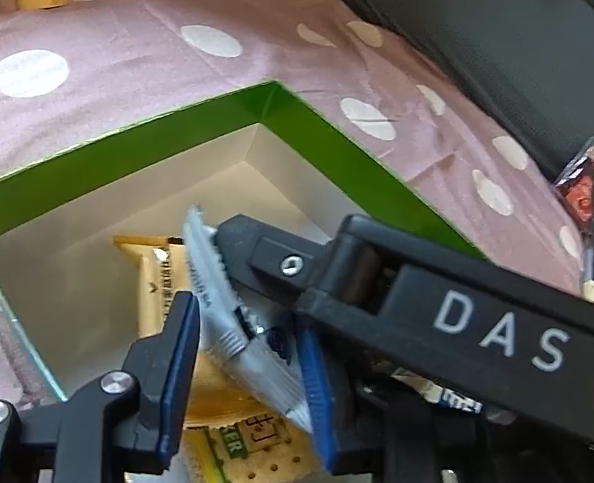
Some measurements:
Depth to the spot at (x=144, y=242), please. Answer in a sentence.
I'd estimate 180 mm.
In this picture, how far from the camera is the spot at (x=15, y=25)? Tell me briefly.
Somewhere near 294 mm.
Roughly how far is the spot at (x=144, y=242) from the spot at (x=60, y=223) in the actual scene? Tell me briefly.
Around 49 mm, point to point.
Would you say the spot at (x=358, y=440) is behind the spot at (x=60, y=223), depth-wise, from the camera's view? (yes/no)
no
